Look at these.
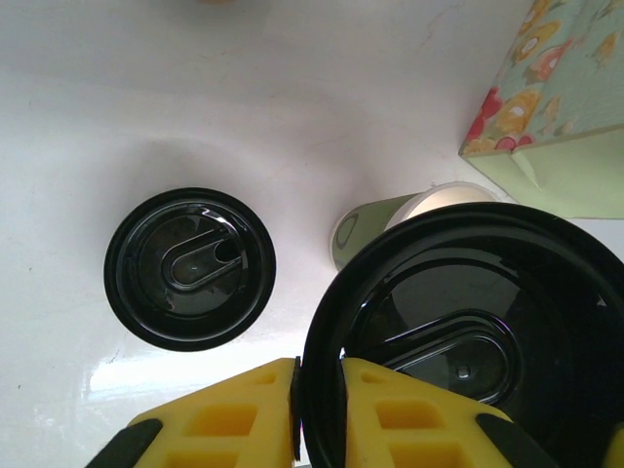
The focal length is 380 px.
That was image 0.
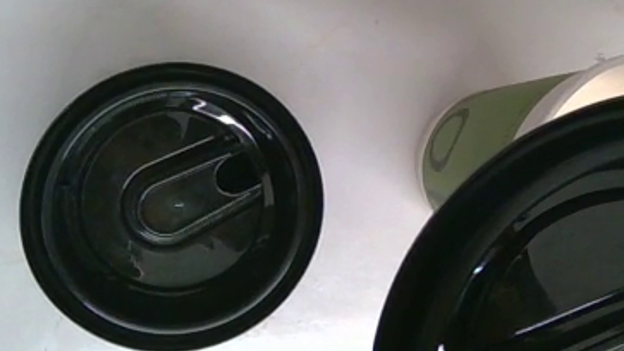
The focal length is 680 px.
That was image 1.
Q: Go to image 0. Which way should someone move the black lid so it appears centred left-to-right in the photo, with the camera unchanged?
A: right
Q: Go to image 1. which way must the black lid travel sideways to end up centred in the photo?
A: right
